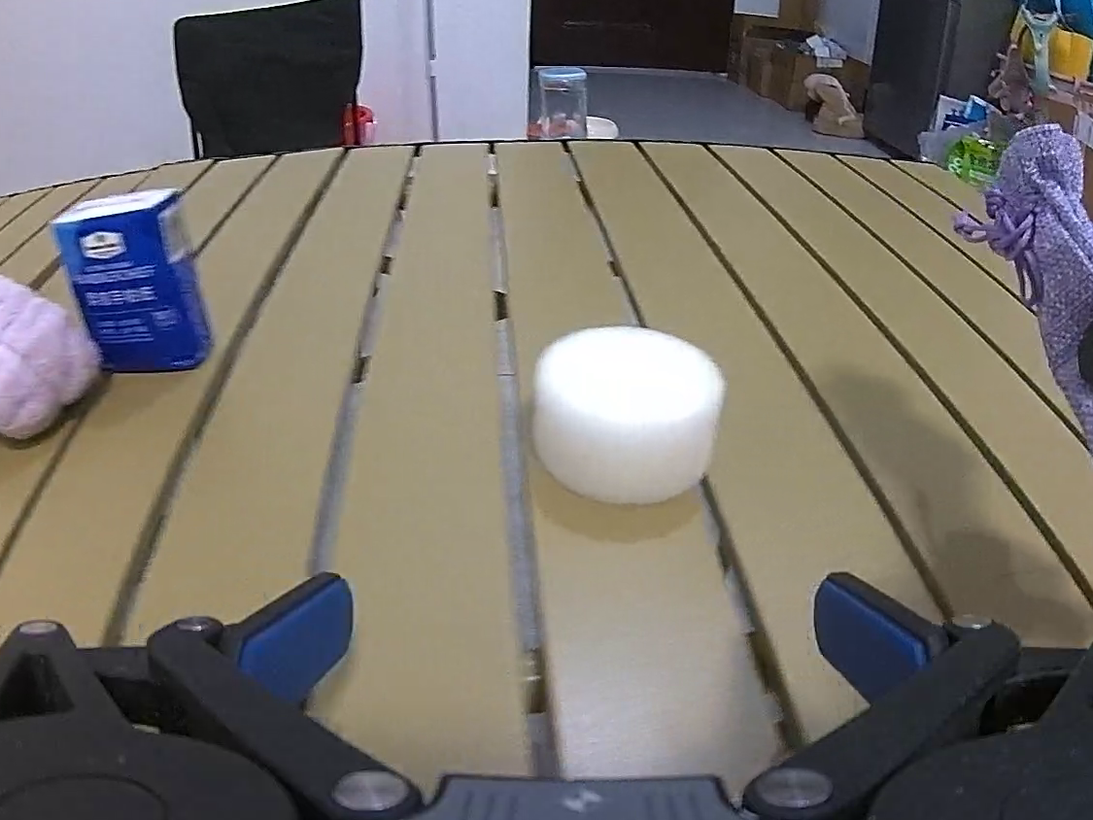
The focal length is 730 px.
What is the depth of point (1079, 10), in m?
1.703
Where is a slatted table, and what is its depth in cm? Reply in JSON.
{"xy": [435, 298], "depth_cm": 33.3}
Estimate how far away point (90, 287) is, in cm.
24.2
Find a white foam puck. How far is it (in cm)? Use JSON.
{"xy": [628, 425], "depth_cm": 21.2}
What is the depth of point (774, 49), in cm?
328.5
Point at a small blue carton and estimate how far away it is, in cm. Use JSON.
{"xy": [134, 284], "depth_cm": 24.5}
